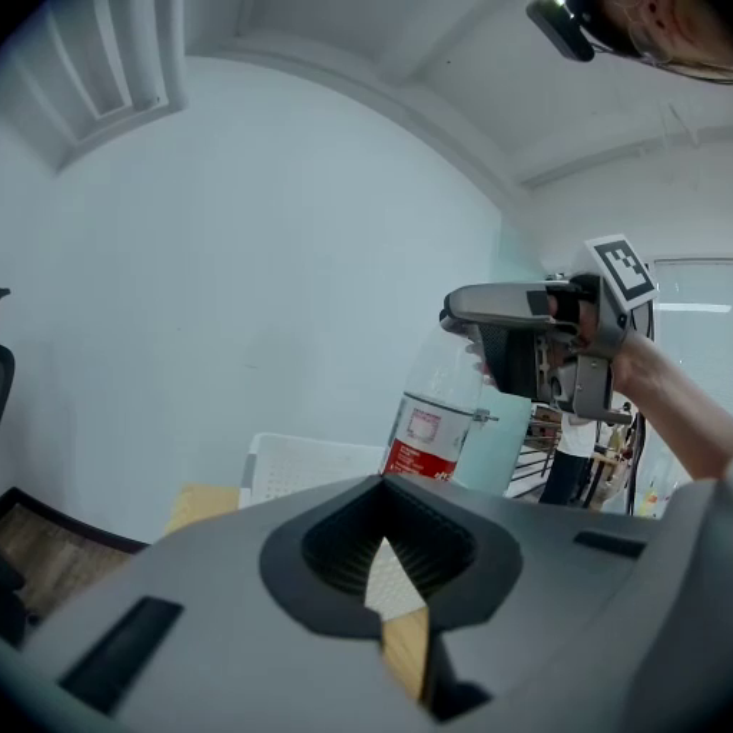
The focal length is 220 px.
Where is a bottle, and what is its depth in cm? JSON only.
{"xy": [441, 395], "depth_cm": 15.2}
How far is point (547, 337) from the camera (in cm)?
17.5
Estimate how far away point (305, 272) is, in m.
0.795
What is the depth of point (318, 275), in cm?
82.1
